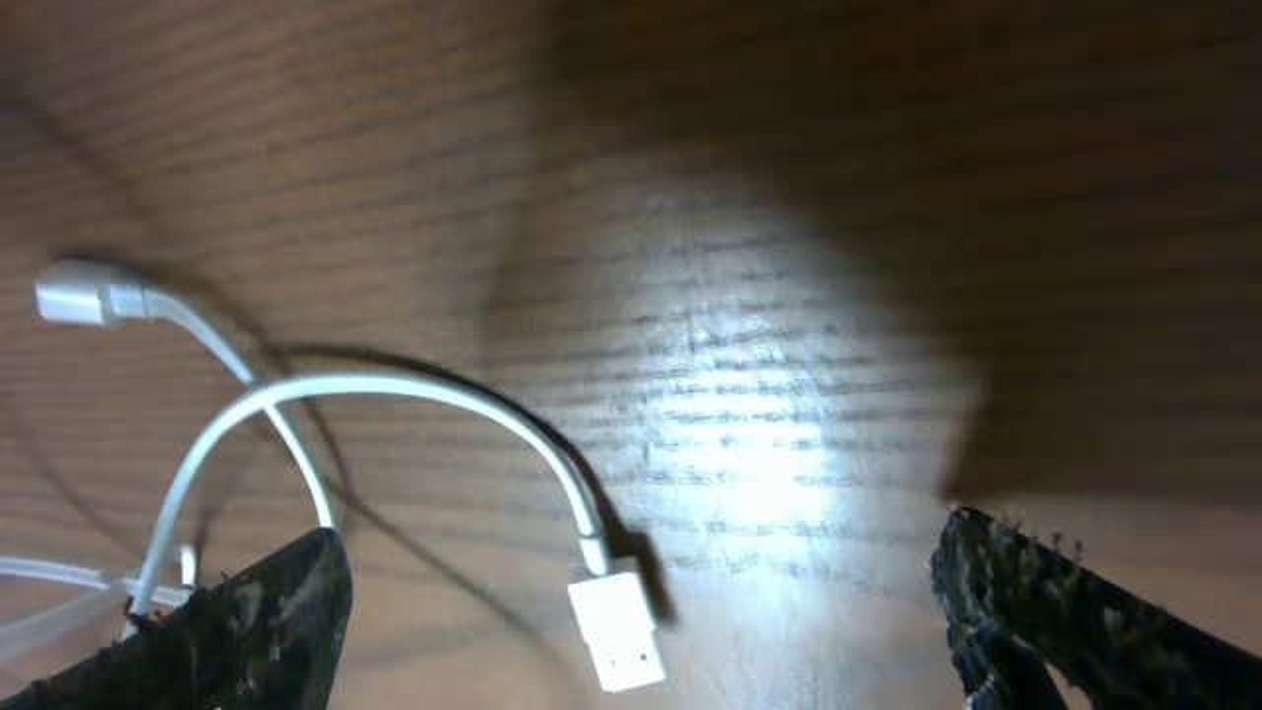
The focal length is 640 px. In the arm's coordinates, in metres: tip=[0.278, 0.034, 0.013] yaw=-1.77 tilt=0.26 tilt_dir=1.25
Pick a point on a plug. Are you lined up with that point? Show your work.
Plug: pixel (606, 598)
Going straight down, the gripper lands at: (661, 488)
Error right in the image: about -0.010 m
Error up in the image: about -0.026 m
Image right, in the arm's axes = (cos(yaw), sin(yaw)) = (cos(-1.77), sin(-1.77)) = (-0.198, -0.980)
Image up, in the arm's axes = (-sin(yaw), cos(yaw)) = (0.980, -0.198)
Move = error right * image right + error up * image up = -0.010 * (-0.198, -0.980) + (-0.026) * (0.980, -0.198) = (-0.024, 0.015) m
New position = tip + move = (0.278, 0.034) + (-0.024, 0.015) = (0.254, 0.049) m
Distance to move = sqrt((-0.024)^2 + 0.015^2) = 0.028 m
Lined up (within 0.02 m)? 0.028 >= 0.02, so no
